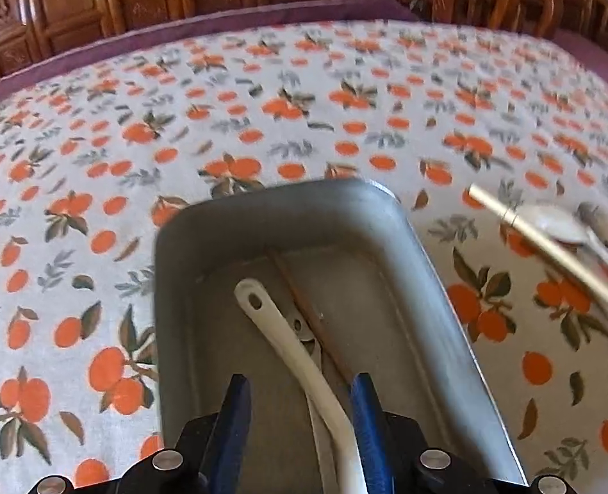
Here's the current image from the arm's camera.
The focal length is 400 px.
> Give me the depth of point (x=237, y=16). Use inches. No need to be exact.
about 37 in
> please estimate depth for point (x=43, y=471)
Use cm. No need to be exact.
about 15 cm
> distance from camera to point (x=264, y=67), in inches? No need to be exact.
about 17 in
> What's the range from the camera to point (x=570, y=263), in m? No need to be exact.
about 0.22 m
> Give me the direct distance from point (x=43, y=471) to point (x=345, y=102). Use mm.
about 379 mm
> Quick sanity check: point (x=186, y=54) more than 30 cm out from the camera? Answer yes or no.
yes
